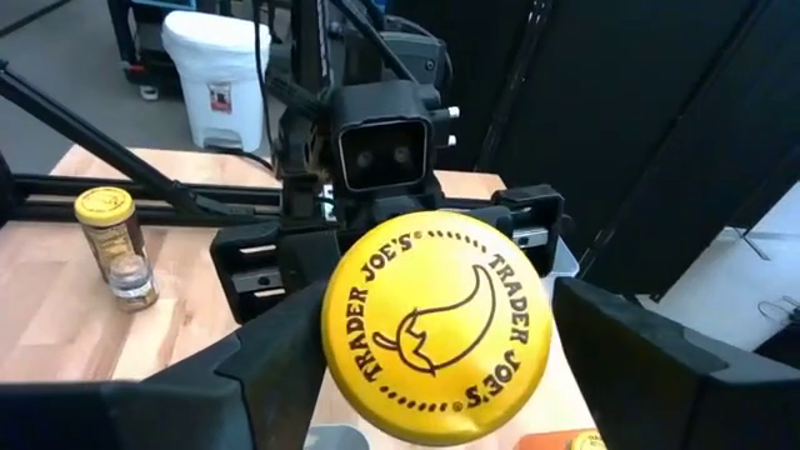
Q1. If the image were rotated 90 degrees clockwise, would the gold-lidded spice jar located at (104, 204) be below or above the lid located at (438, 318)?
A1. Above

Q2. From the camera's angle, does the gold-lidded spice jar head right if it's pushed at the lid?
A2. Yes

